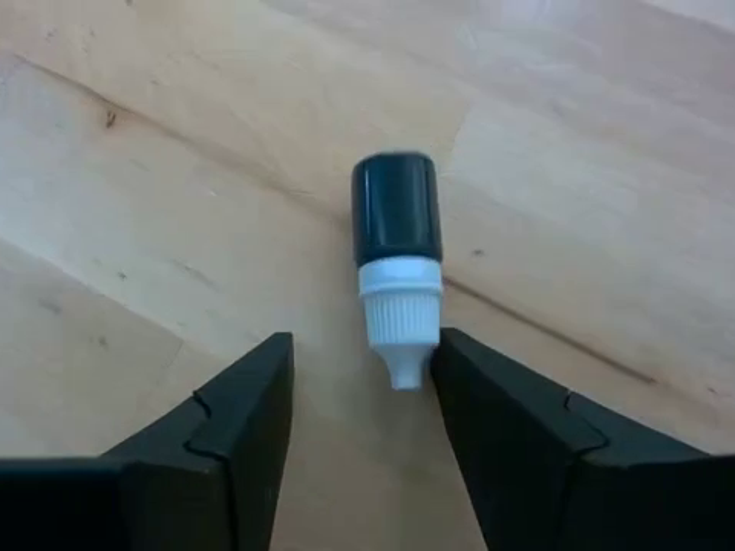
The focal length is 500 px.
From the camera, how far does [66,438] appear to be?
0.289ft

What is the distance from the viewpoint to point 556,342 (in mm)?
98

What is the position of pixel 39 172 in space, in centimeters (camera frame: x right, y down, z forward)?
(-6.9, -2.2, 9.9)

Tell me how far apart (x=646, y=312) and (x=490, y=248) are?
0.105 feet

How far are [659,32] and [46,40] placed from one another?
0.451ft

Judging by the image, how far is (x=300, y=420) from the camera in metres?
0.092

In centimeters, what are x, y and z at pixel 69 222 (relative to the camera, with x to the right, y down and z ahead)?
(-6.1, -1.1, 9.7)

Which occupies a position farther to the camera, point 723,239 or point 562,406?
point 723,239

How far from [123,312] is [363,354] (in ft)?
0.155

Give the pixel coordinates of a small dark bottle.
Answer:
[395,262]

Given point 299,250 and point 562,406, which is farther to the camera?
point 299,250

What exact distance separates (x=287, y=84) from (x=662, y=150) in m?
0.080

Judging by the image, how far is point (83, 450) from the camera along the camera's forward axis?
0.088 metres

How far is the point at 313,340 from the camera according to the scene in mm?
95

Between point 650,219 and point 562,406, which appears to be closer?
point 562,406

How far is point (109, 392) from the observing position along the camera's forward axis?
0.090 metres

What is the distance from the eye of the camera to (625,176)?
106mm

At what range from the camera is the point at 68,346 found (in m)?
0.092
